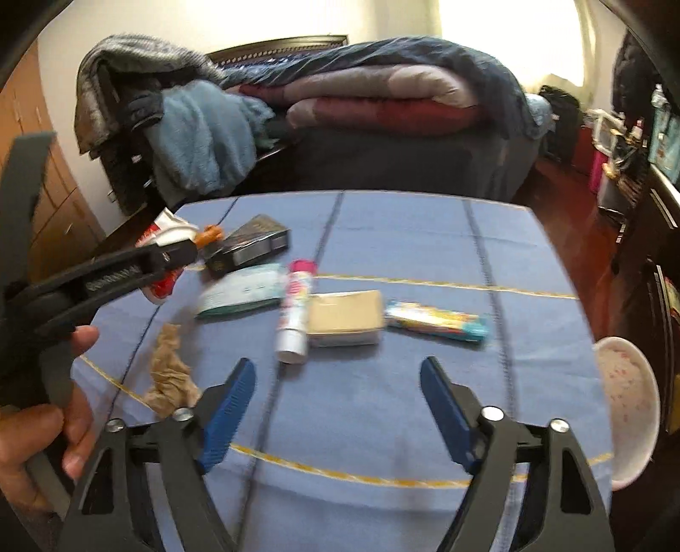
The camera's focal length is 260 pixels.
| the surface at [452, 292] camera depth (inches) | 8 |
| closest to lens, the surface at [202, 230] or the surface at [406, 258] | surface at [406, 258] |
| nearer of the surface at [545, 245] and the surface at [199, 495] | surface at [199, 495] |
| nearer the camera, the surface at [216, 457] or the surface at [177, 341] | surface at [216, 457] |
